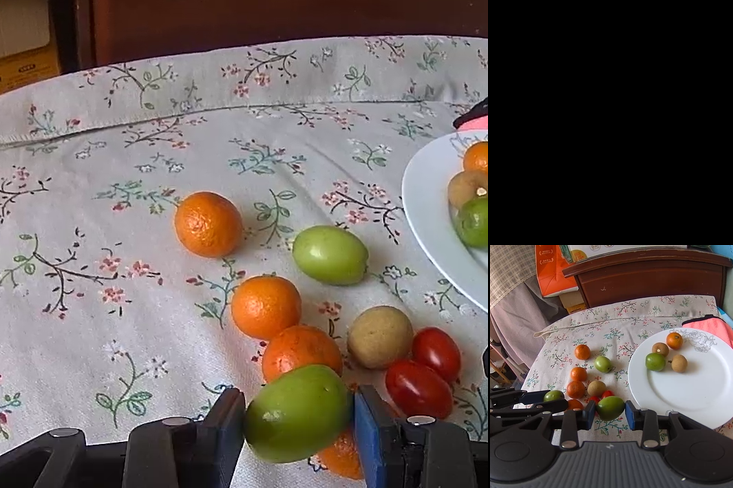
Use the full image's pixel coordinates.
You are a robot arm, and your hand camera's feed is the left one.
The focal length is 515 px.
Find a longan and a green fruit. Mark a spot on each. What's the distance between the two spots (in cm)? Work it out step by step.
Longan: pixel (380, 337), depth ~ 20.8 cm
Green fruit: pixel (297, 414), depth ~ 13.7 cm
Gap in the image plane ~ 3.5 cm
Depth gap = 20.8 - 13.7 = 7.1 cm
Straight-line distance = sqrt(gap in the image plane**2 + depth gap**2) = sqrt(3.5**2 + 7.1**2) = 7.9 cm
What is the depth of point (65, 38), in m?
0.444
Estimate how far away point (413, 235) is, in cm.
28.4
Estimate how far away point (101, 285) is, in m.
0.233
